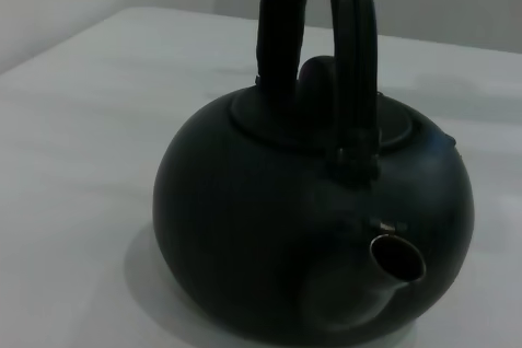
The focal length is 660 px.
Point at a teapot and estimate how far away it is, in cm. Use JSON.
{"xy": [313, 210], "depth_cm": 23.0}
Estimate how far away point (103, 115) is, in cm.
49.4
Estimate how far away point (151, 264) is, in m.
0.334
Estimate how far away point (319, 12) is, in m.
0.738
